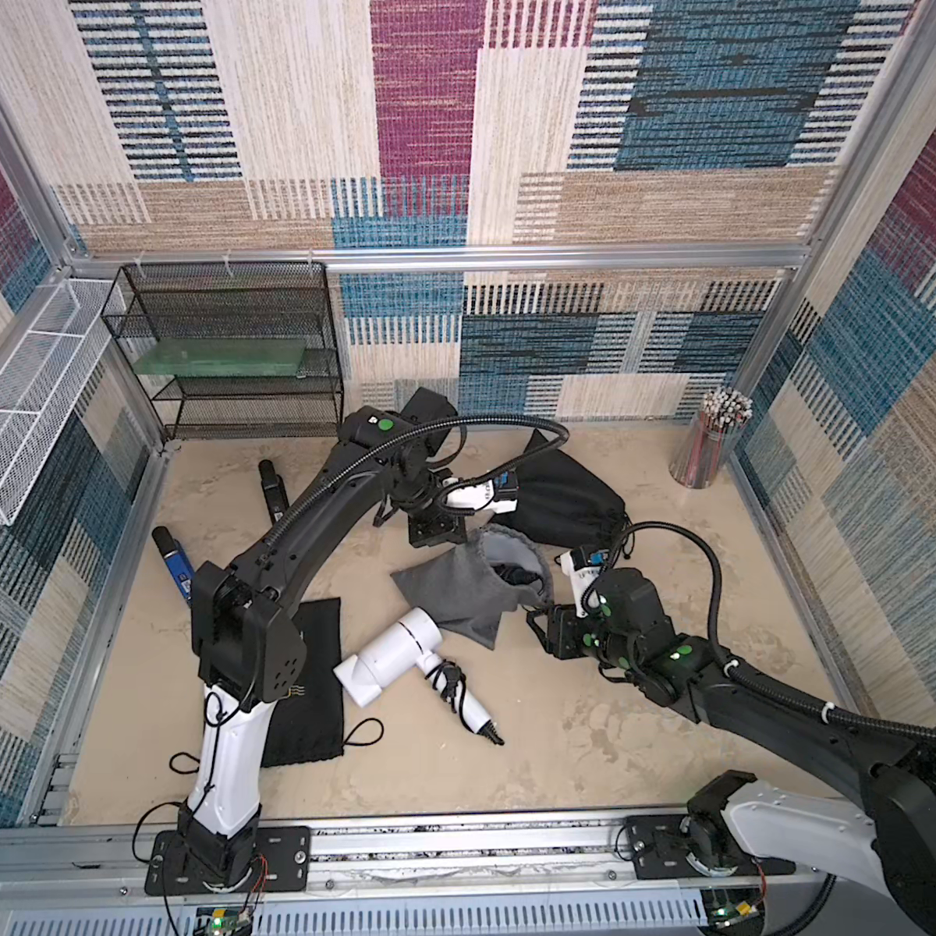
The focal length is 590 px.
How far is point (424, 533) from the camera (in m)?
0.744
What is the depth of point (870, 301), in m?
0.859
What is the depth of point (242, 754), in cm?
59.2
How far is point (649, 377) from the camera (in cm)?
119.3
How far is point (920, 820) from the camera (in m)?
0.414
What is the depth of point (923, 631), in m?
0.788
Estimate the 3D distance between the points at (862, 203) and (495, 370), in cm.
61.5
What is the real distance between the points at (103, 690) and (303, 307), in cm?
70.9
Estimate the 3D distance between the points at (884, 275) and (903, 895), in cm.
78.0
